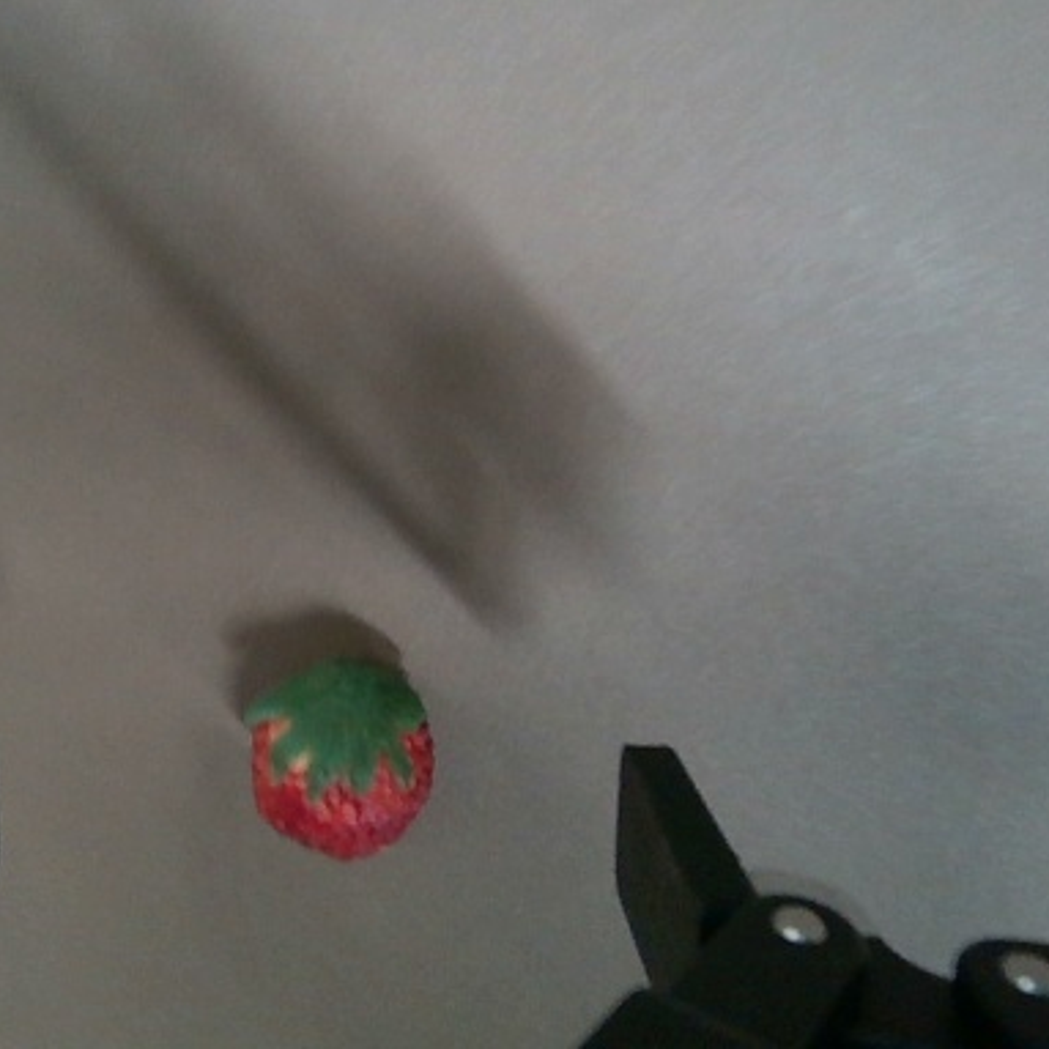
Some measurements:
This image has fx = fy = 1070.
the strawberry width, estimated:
3.1 cm
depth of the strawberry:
17.6 cm
